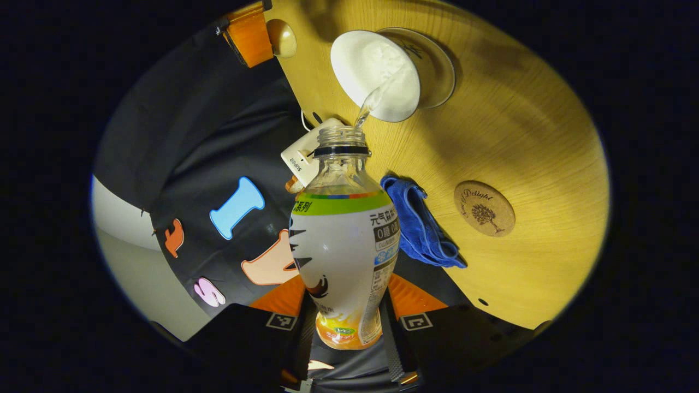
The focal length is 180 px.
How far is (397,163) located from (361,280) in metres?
0.33

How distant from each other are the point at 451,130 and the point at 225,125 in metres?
0.98

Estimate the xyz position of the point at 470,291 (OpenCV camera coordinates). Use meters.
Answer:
(0.508, 0.446, 0.519)

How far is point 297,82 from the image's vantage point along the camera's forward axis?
425 mm

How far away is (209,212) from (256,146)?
0.41m

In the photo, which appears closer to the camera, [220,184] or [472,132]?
[472,132]

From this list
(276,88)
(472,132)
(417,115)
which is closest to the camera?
(472,132)

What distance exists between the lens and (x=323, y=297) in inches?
3.23

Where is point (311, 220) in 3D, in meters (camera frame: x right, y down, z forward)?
(-0.018, 0.010, 0.076)

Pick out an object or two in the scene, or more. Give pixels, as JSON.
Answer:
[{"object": "white ceramic teacup", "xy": [377, 73]}, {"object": "pale wooden counter", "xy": [535, 136]}, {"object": "round cork coaster", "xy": [484, 208]}, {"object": "crumpled blue cloth", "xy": [423, 224]}]

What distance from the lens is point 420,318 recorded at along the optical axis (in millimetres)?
63

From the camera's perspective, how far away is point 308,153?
360mm

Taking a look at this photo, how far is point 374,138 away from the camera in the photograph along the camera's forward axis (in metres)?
0.37

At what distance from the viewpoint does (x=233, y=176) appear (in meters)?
0.64

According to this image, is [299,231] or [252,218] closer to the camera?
[299,231]

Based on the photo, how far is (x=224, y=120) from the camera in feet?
2.17

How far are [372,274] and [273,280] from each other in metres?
0.69

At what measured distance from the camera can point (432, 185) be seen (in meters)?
0.30
